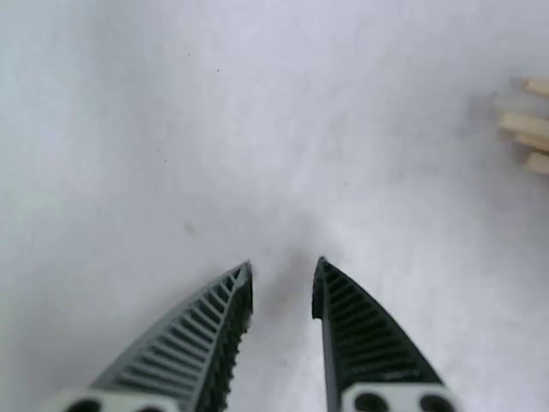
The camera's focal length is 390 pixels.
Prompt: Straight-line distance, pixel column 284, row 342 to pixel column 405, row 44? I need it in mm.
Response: Pixel column 284, row 342 and pixel column 405, row 44 are 126 mm apart.

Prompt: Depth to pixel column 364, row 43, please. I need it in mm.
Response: Pixel column 364, row 43 appears at a camera distance of 154 mm.

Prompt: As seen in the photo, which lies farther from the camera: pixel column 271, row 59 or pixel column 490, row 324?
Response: Comparing pixel column 271, row 59 with pixel column 490, row 324, the object at greater depth is pixel column 271, row 59.

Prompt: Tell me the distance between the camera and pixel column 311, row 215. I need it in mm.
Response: The scene depth at pixel column 311, row 215 is 156 mm.

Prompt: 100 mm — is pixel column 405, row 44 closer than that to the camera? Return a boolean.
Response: False

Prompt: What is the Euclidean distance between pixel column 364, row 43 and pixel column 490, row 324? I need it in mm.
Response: As the crow flies, pixel column 364, row 43 to pixel column 490, row 324 is 116 mm.

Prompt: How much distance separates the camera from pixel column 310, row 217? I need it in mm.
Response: Measured from the camera, pixel column 310, row 217 is 156 mm away.

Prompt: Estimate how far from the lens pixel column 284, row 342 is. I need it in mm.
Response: In this image, the depth of pixel column 284, row 342 is roughly 157 mm.

